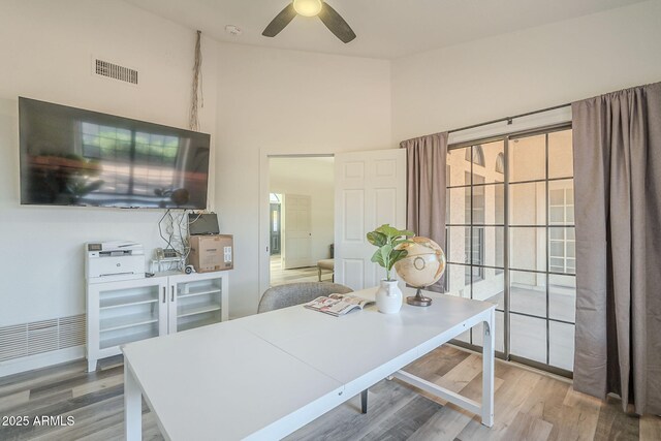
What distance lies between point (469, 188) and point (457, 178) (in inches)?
6.7

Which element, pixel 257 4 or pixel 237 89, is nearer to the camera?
pixel 257 4

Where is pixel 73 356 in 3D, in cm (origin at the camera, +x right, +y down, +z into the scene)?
(-224, 119, 264)

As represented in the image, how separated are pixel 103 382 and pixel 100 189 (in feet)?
5.03

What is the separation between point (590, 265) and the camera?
85.1 inches

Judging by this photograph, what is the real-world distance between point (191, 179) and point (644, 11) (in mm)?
3889

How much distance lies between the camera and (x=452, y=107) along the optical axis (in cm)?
308

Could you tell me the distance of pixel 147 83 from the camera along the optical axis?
306 centimetres

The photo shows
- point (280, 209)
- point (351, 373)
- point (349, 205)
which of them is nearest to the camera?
point (351, 373)

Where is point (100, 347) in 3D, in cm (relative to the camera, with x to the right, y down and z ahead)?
(-194, 107, 256)

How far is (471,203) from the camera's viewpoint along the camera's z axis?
306 centimetres

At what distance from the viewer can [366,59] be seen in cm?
358

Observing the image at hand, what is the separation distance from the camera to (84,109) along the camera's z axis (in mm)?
2445

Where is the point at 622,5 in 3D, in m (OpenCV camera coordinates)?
(2.13, -1.57, 2.21)

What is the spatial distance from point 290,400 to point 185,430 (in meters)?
0.26

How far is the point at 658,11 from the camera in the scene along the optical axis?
2086 millimetres

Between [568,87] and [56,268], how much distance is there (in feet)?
14.7

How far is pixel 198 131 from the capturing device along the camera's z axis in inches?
135

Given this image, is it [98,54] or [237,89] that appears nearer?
[98,54]

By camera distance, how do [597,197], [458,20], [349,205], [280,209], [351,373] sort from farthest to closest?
[280,209]
[349,205]
[458,20]
[597,197]
[351,373]

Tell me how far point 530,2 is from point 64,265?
4371mm

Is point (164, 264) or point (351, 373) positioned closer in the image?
point (351, 373)

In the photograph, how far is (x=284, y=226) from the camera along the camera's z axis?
7.78 m
